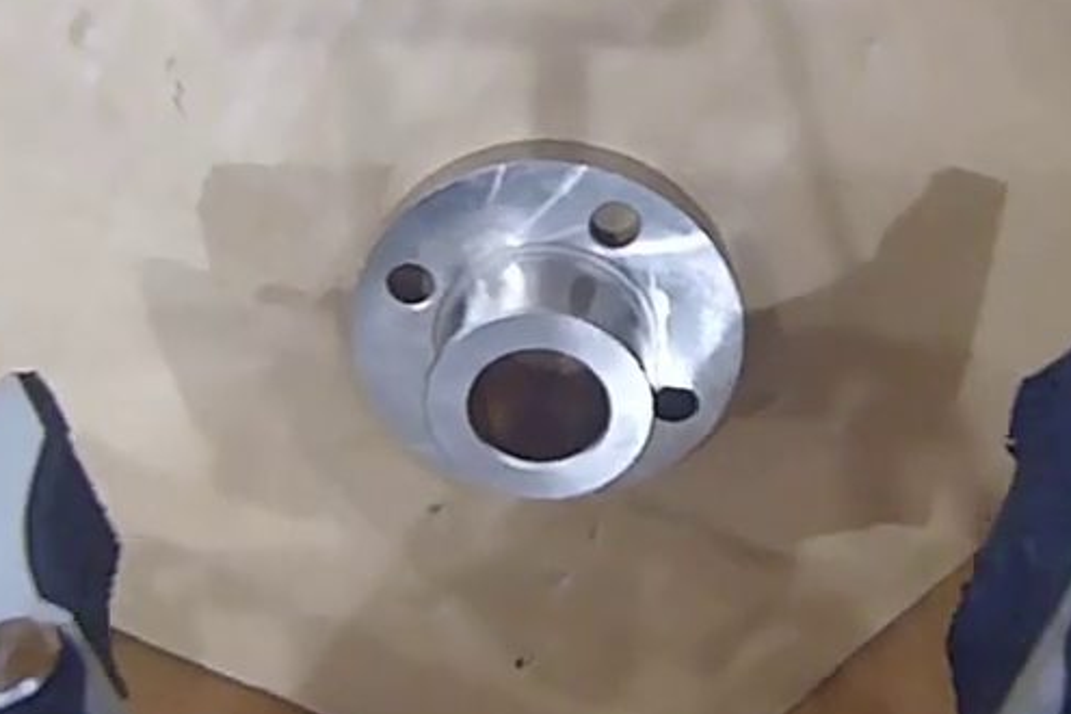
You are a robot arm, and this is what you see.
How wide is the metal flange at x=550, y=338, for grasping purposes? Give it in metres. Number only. 0.056
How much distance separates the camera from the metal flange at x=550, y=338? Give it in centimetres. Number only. 13.8
